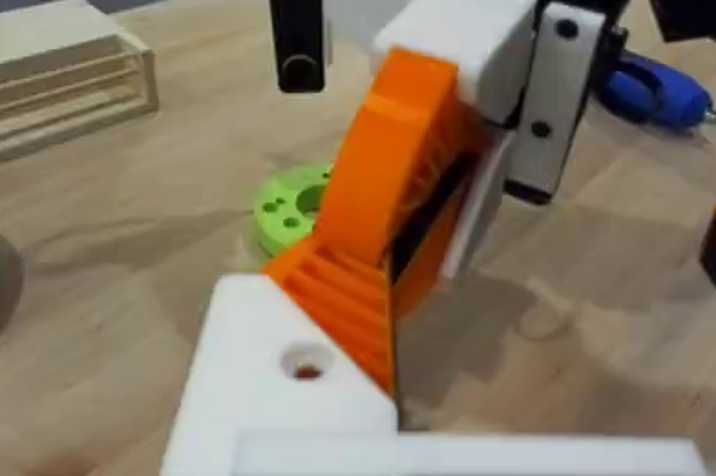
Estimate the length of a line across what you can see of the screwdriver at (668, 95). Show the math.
Physical span ~ 4.6 cm
Opposite edges: (657, 124), (678, 72)
Apparent span = sqrt((678 - 657)**2 + (124 - 72)**2) = 56 px
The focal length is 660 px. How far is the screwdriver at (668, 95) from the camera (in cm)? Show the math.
Depth = focal length * physical span / apparent span = 660 * 4.6 / 56 = 54.2 cm
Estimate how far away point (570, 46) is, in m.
0.212
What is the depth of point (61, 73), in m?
0.464
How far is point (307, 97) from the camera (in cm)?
55.3
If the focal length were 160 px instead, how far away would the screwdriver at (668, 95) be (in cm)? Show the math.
Depth = focal length * physical span / apparent span = 160 * 4.6 / 56 = 13.1 cm
